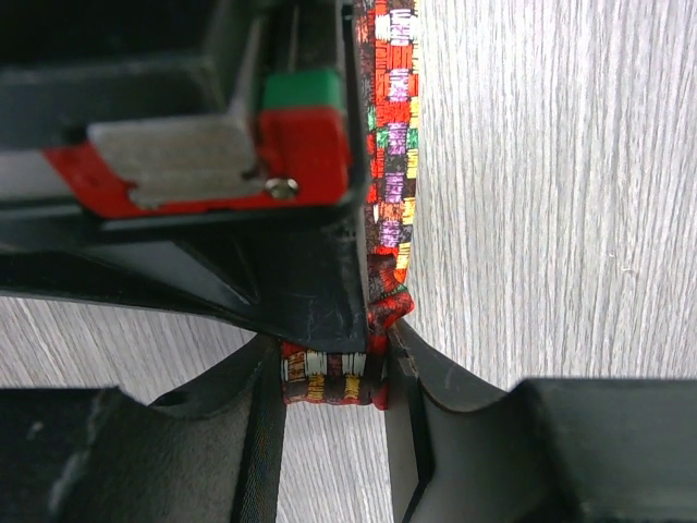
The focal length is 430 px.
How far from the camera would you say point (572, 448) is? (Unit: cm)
About 3.5 cm
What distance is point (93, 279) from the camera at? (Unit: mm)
About 75 mm
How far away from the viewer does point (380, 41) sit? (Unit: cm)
About 11.7 cm
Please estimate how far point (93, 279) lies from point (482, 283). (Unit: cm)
About 11.9 cm
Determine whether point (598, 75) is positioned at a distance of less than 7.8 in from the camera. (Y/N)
Y
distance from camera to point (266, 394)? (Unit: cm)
About 9.3 cm
